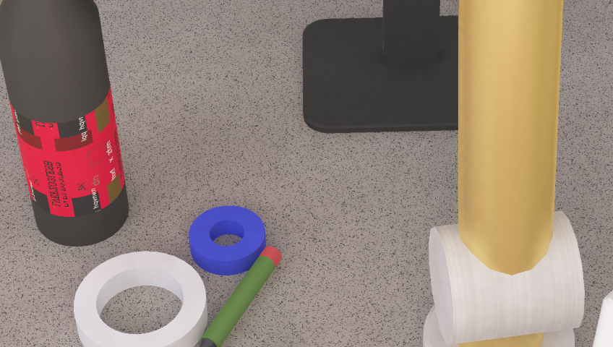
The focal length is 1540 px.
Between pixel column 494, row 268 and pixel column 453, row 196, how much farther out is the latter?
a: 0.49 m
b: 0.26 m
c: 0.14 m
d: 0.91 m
b
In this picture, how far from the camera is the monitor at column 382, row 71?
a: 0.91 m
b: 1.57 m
b
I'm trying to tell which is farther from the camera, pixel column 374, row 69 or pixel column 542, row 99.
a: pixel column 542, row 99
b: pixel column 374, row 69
b
